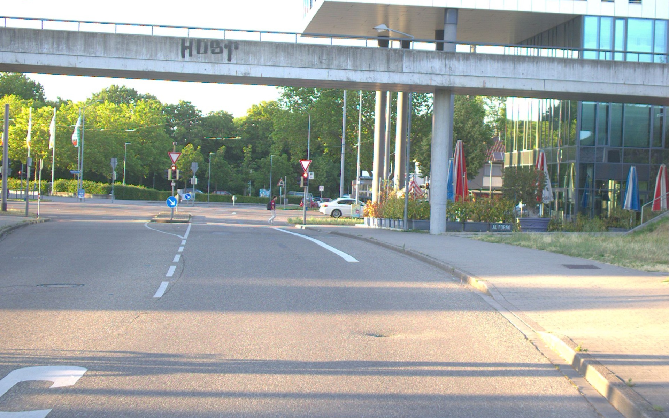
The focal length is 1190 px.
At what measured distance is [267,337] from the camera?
1244 cm

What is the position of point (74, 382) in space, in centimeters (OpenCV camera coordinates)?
(-202, 139, 935)

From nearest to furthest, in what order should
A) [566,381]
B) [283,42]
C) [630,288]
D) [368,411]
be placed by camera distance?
[368,411], [566,381], [630,288], [283,42]

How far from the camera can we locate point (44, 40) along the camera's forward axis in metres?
42.5

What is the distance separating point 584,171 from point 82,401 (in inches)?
2435

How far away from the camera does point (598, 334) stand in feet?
41.7

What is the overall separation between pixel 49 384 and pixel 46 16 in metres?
35.4

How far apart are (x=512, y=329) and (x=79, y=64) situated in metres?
31.8

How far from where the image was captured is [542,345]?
1206 cm

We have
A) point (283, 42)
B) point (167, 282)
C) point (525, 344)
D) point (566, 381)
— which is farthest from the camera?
point (283, 42)

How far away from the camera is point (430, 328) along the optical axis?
44.7ft

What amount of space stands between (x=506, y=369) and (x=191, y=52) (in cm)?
3414

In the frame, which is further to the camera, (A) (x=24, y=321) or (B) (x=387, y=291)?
(B) (x=387, y=291)

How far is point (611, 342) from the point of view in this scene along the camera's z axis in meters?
11.6

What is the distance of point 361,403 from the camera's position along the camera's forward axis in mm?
8660

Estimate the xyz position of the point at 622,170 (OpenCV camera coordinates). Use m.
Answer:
(13.82, -1.61, 56.78)

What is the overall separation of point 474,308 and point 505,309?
41 cm

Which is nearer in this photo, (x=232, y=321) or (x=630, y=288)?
(x=232, y=321)

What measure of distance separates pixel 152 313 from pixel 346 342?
3.50 meters

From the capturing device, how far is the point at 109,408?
8228mm

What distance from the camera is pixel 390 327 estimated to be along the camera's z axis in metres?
13.6

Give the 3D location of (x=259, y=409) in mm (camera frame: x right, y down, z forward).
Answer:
(-511, 1420, 8347)

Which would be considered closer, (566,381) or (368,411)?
(368,411)
